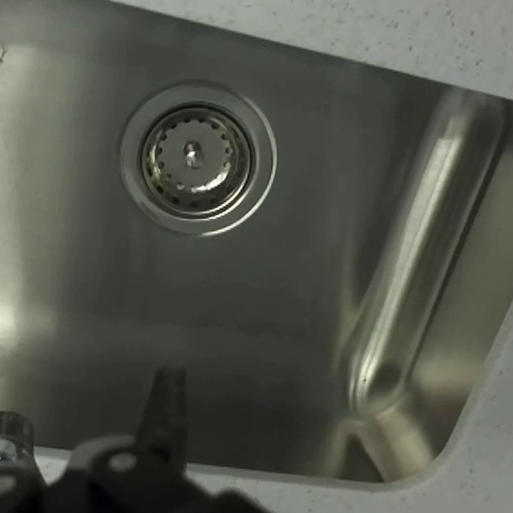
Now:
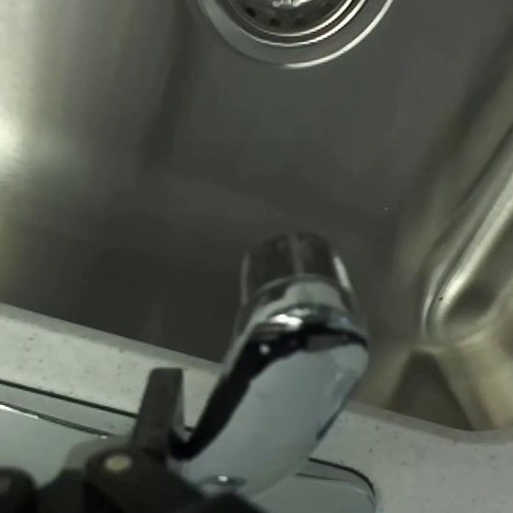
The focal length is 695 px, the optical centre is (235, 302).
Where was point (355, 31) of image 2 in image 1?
[251, 203]
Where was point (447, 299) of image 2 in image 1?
[368, 379]
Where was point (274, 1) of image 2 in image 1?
[192, 189]
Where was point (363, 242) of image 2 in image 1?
[294, 346]
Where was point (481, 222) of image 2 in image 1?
[378, 318]
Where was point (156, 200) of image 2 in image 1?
[129, 343]
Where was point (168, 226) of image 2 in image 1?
[141, 361]
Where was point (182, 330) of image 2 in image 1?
hidden
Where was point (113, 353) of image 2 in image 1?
hidden
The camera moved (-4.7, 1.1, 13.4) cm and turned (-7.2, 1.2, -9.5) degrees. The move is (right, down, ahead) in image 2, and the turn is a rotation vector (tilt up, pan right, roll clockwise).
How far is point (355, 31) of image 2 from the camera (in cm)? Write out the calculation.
In image 1: (251, 203)
Lens distortion: small
Without the rotation = (251, 203) rotated by (7.2, -1.2, 9.5) degrees = (261, 115)
Shift in x = 261 - 355 = -94 px
Pixels from centre = 261 - 235 = 26 px
Depth = (focal length × move right - pixels from centre × move ahead) / shift = (695 × (-4.7) - 26 × 13.4) / (-94) = (-3266.5 - 348.4) / (-94) = -3614.9 / (-94) = 38.5 cm
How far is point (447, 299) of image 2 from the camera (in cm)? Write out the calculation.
In image 1: (368, 379)
Lens distortion: small
Without the rotation = (368, 379) rotated by (7.2, -1.2, 9.5) degrees = (345, 311)
Shift in x = 345 - 447 = -102 px
Pixels from centre = 345 - 235 = 110 px
Depth = (focal length × move right - pixels from centre × move ahead) / shift = (695 × (-4.7) - 110 × 13.4) / (-102) = (-3266.5 - 1474) / (-102) = -4740.5 / (-102) = 46.5 cm
